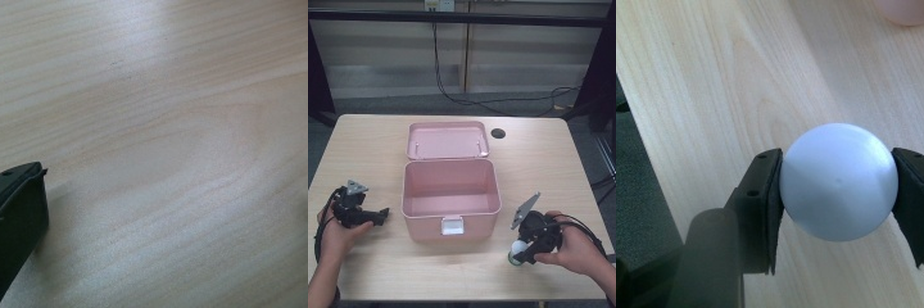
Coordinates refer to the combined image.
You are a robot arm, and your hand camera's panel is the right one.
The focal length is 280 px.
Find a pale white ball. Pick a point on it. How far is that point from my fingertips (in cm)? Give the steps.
Where the fingertips would meet: pixel (833, 169), depth ≈ 11.2 cm
Pale white ball: pixel (838, 184), depth ≈ 8.7 cm
Forward = object depth − fingertip depth = 8.7 − 11.2 = -2.5 cm
Right of the fingertips ≈ -0.1 cm
Down from the fingertips ≈ 0.3 cm
Distance = √(forward² + right² + down²) = √((-2.5)² + (-0.1)² + 0.3²) = 2.5 cm
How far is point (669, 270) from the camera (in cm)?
6.2
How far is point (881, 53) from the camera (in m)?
0.149
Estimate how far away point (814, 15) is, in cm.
15.1
